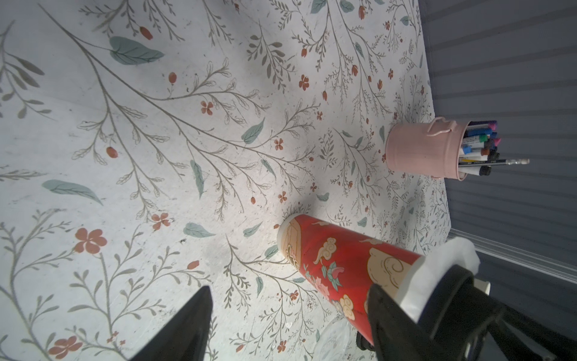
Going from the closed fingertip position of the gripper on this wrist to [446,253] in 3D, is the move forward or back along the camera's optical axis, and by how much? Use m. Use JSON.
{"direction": "forward", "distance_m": 0.026}

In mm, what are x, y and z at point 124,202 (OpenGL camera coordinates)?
(-130, -16, -161)

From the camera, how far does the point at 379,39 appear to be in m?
0.328

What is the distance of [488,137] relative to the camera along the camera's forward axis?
301 mm

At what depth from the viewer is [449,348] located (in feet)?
0.395

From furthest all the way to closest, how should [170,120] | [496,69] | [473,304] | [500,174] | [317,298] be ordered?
1. [500,174]
2. [496,69]
3. [317,298]
4. [170,120]
5. [473,304]

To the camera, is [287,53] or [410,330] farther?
[287,53]

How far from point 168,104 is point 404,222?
0.546m

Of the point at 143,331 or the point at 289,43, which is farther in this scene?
the point at 289,43

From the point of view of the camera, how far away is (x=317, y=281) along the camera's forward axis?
200mm

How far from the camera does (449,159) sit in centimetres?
32.0

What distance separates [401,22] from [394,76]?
0.276 feet

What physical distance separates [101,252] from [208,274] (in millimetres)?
93

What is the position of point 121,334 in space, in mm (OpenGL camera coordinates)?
(-143, -124, -174)

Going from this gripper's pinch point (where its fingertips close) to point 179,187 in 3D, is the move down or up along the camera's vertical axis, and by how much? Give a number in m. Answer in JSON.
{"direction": "up", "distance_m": 0.045}

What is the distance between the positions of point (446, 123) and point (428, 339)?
1.199 feet

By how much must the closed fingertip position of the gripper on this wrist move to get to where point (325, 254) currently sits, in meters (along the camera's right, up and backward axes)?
(0.036, -0.017, -0.102)

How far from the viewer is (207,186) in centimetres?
19.9

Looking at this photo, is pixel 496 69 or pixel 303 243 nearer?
pixel 303 243

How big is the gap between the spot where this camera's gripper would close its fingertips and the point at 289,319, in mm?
252

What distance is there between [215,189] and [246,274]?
108 mm

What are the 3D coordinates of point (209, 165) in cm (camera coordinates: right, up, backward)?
(-7.6, 1.3, -19.7)

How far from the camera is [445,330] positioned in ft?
0.410

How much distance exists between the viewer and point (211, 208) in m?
0.204

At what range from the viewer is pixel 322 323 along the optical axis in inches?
14.01

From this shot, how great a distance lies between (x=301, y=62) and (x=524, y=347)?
11.98 inches

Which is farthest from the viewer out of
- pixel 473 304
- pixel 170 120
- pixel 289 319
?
pixel 289 319
